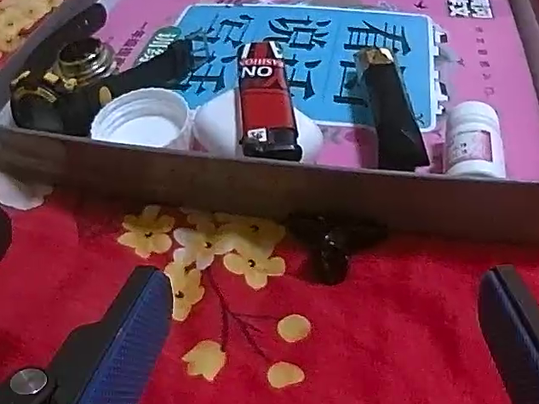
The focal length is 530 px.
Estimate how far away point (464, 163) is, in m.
0.207
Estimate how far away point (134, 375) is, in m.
0.089
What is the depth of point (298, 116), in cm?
23.7
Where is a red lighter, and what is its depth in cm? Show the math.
Pixel: (265, 99)
Edges: (238, 108), (290, 98)
Span in pixels = sqrt((290 - 238)^2 + (108 - 98)^2) = 53 px
Actual span ≈ 2.3 cm
Distance from the camera = focal length * actual span / span in pixels = 530 * 2.3 / 53 = 23.0 cm
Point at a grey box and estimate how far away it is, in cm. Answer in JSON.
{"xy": [251, 187], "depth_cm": 21.6}
